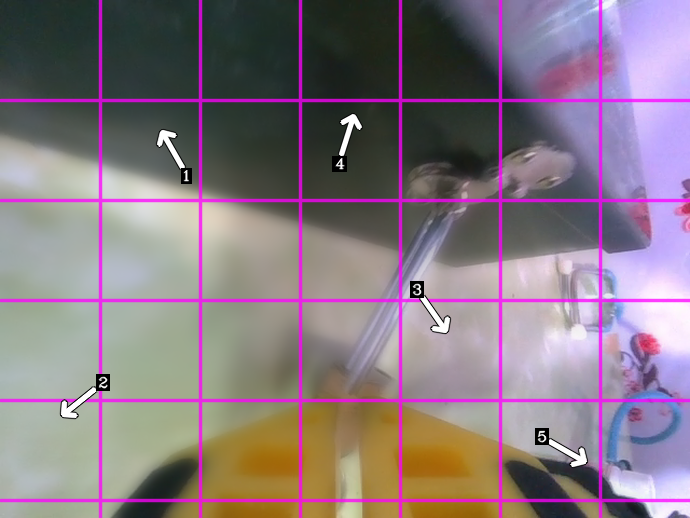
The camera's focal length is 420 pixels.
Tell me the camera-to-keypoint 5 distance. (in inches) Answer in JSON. {"estimate_in": 13.8}
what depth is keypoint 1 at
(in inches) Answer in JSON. {"estimate_in": 3.3}
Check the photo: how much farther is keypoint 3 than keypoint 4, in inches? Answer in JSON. {"estimate_in": 5.2}
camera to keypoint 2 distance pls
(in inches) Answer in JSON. {"estimate_in": 3.4}
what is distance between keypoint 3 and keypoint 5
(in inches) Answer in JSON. {"estimate_in": 9.7}
